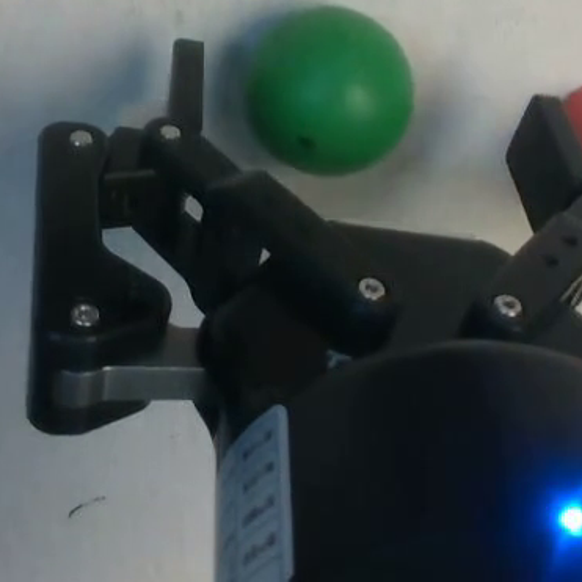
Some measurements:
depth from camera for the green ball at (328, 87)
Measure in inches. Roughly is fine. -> 9in.
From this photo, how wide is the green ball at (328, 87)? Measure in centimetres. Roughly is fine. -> 4cm.
